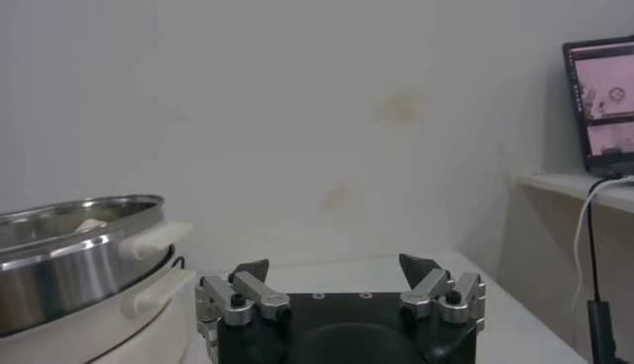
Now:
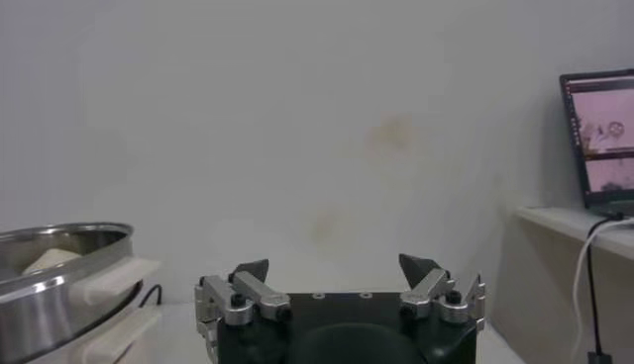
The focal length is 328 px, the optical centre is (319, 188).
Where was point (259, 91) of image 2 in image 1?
[269, 68]
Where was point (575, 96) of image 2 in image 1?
[577, 64]
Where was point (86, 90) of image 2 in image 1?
[102, 72]
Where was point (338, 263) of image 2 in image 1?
[349, 232]
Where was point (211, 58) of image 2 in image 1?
[221, 37]
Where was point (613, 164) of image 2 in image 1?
[614, 129]
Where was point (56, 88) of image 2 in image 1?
[73, 71]
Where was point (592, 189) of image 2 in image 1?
[593, 153]
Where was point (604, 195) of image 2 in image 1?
[605, 158]
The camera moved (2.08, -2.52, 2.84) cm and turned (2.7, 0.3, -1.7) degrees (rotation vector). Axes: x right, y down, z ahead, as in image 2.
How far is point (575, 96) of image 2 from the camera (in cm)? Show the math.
In image 1: (577, 64)
Lens distortion: small
Without the rotation = (577, 64) rotated by (-2.7, -0.3, 1.7) degrees = (573, 89)
Parallax in y = 89 - 96 = -7 px, too small to triangulate
Depth by eye: about 63.8 cm
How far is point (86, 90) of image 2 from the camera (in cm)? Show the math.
In image 1: (102, 72)
Lens distortion: small
Without the rotation = (102, 72) rotated by (-2.7, -0.3, 1.7) degrees = (106, 82)
Parallax in x = 106 - 86 = 20 px
Pixels from centre = 106 - 319 = -213 px
Depth = (focal length * move right - pixels from centre * move ahead) / parallax = (328 * 2.08 - (-213) * 2.84) / 20 = (682.24 - (-604.92)) / 20 = 1287.16 / 20 = 64.4 cm
